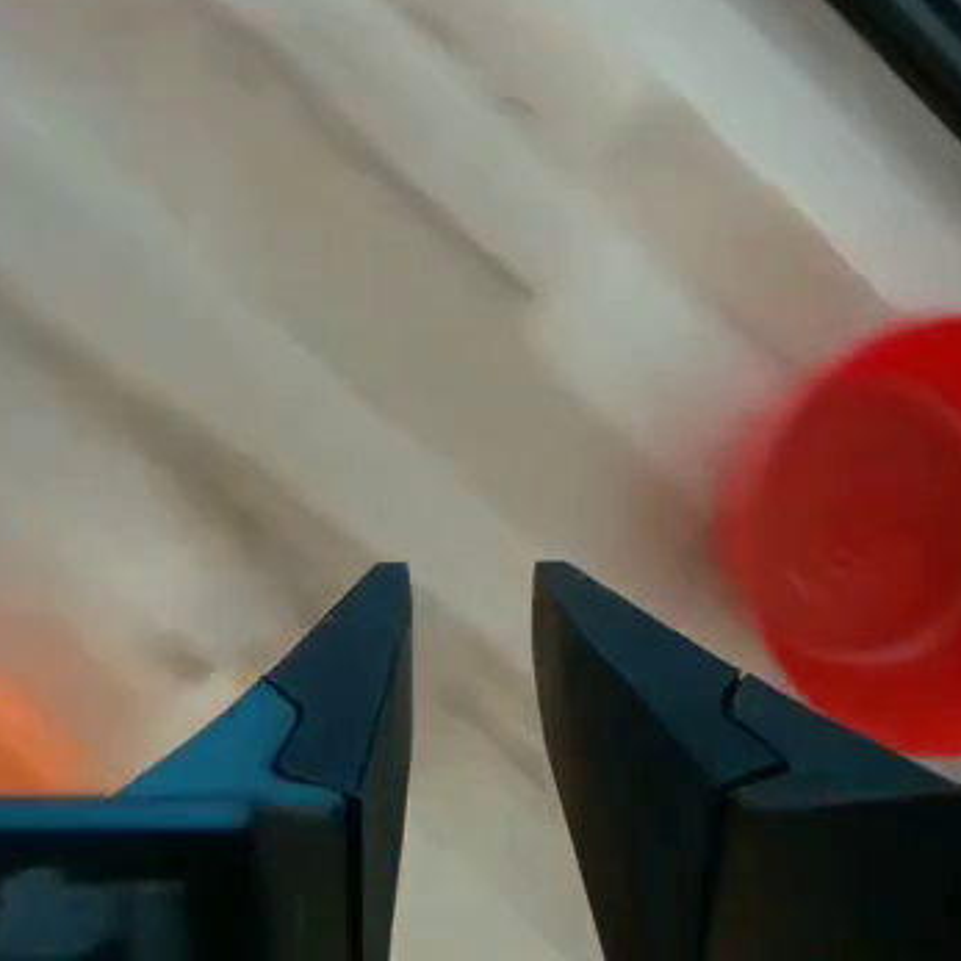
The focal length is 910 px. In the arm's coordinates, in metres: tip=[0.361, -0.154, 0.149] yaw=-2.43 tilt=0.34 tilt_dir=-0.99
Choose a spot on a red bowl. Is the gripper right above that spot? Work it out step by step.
Red bowl: at (937, 522)
Going straight down, the gripper lands at: (418, 510)
Error right in the picture ≈ 0.164 m
Error up in the picture ≈ -0.006 m
Picture right, in the arm's axes = (cos(yaw), sin(yaw)) = (cos(-2.43), sin(-2.43)) = (-0.757, -0.653)
Picture up, in the arm's axes = (-sin(yaw), cos(yaw)) = (0.653, -0.757)
Move = error right × picture right + error up × picture up = 0.164 × (-0.757, -0.653) + (-0.006) × (0.653, -0.757) = (-0.128, -0.103) m
New position = tip + move = (0.361, -0.154) + (-0.128, -0.103) = (0.233, -0.257) m
Length of the move = √((-0.128)² + (-0.103)²) = 0.164 m
Lined up (within 0.02 m)? 0.164 ≥ 0.02, so no
